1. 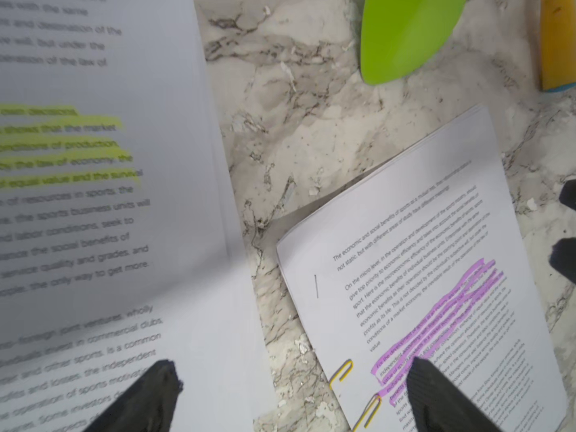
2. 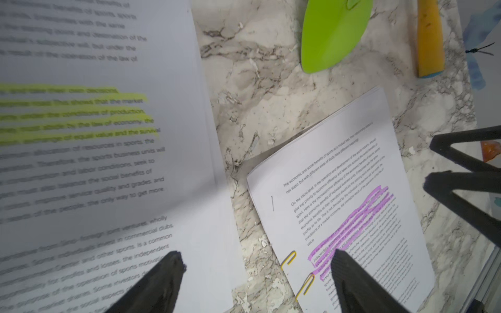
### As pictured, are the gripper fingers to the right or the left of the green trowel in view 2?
left

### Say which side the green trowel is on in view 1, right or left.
right

